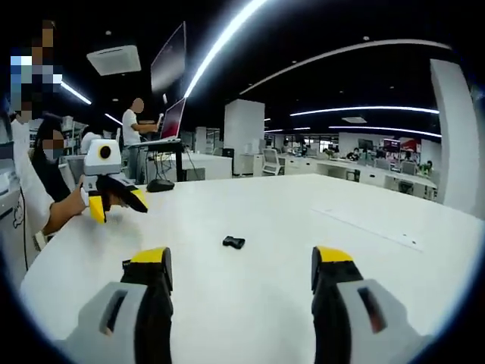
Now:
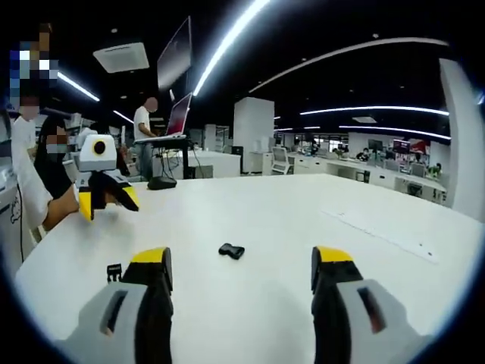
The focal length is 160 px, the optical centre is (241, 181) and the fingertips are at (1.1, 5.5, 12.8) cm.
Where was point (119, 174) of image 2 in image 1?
[124, 177]
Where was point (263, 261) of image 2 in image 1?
[260, 259]
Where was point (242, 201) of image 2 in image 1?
[237, 201]
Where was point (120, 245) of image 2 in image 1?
[127, 245]
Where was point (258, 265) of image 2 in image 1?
[256, 263]
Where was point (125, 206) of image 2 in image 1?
[133, 208]
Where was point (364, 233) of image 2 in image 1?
[358, 229]
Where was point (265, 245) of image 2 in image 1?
[260, 244]
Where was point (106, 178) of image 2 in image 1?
[112, 181]
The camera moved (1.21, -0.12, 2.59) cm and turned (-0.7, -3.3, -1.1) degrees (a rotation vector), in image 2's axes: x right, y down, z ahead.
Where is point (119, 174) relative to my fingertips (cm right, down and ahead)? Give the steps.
Match in image 1: (124, 177)
Lens distortion: too large to triangulate
Estimated depth ≈ 22.8 cm
Right of the camera ≈ -22.3 cm
Down from the camera ≈ -1.3 cm
From the fingertips = (right, down, depth) - fingertips = (-22.3, -1.3, 22.8) - (1.1, 5.5, 12.8) = (-23.4, -6.8, 10.0) cm
Between the fingers? no
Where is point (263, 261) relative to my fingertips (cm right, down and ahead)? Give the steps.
Match in image 1: (260, 259)
Lens distortion: too large to triangulate
Estimated depth ≈ 17.4 cm
Right of the camera ≈ 2.6 cm
Down from the camera ≈ 9.6 cm
From the fingertips = (right, down, depth) - fingertips = (2.6, 9.6, 17.4) - (1.1, 5.5, 12.8) = (1.5, 4.1, 4.6) cm
Between the fingers? no
